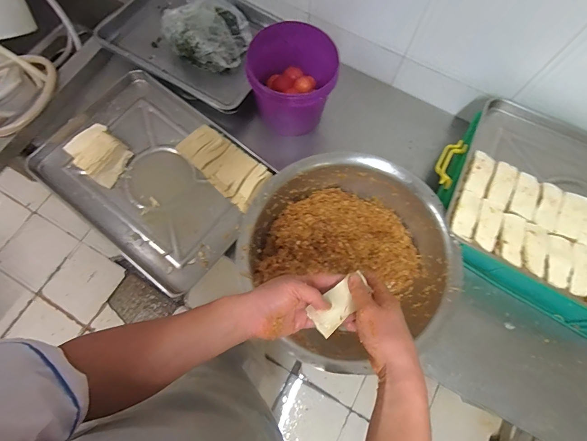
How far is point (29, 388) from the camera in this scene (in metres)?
0.310

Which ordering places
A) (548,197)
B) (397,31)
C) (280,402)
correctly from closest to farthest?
(548,197), (397,31), (280,402)

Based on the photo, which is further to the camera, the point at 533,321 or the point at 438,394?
the point at 438,394

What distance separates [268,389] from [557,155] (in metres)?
1.285

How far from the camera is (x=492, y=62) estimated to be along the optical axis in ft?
2.552

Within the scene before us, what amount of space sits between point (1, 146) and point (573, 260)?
1377mm

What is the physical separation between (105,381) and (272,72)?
2.644 feet

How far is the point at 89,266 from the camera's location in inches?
56.72

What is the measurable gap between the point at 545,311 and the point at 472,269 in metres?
0.194

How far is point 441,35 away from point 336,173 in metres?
0.434

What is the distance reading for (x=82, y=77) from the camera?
93.6 centimetres

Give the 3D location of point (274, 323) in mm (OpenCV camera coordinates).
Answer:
(-28, 148, 454)

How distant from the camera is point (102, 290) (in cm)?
141.5

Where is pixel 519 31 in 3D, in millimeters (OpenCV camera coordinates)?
(499, -416, 698)

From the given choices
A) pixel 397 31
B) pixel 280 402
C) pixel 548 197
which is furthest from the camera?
pixel 280 402

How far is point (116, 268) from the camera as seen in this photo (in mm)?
1453

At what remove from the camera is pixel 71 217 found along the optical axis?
146.7 cm

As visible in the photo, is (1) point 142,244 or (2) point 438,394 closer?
(1) point 142,244

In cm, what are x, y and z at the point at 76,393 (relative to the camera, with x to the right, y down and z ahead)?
(-24.7, 19.8, 36.1)

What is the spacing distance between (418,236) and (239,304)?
51.9 cm

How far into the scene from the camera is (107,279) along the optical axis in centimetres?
143.2

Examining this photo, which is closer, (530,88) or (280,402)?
(530,88)

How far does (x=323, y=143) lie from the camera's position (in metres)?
0.931
